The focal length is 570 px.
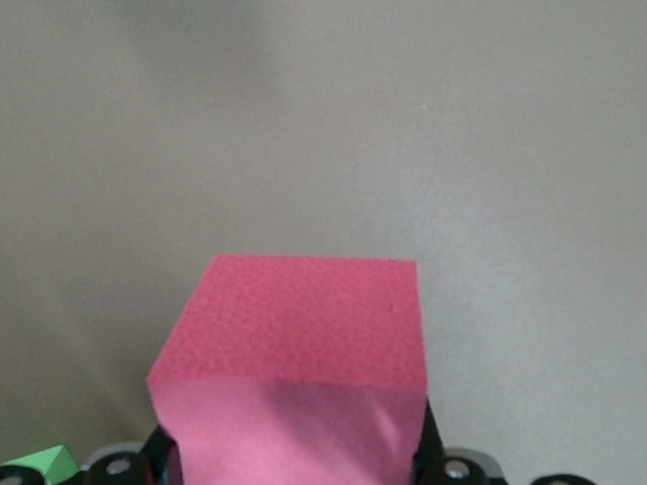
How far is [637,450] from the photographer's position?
46.7cm

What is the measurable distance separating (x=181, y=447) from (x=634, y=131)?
36.5 centimetres

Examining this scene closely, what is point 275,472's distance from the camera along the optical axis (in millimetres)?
129

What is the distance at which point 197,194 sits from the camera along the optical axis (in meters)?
0.386

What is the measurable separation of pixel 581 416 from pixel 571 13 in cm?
30.8

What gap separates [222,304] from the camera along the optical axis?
5.72 inches

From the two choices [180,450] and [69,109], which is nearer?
[180,450]

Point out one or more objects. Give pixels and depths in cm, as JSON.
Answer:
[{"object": "red block", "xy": [299, 368], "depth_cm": 12.2}]

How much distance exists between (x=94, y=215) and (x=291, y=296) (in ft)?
0.929

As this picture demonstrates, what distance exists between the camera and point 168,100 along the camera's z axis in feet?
1.194

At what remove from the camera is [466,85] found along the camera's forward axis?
14.29 inches

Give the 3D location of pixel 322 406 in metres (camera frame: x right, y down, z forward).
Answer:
(0.000, 0.034, 0.120)

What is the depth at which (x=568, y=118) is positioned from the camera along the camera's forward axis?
372 millimetres

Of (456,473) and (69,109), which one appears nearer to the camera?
(456,473)

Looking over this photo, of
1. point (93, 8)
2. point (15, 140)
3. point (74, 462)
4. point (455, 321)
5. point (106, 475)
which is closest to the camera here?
point (106, 475)

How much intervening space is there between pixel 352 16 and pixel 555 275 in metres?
0.232

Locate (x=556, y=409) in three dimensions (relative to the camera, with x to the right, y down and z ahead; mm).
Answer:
(185, 133, 451)

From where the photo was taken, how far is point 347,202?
38.9cm
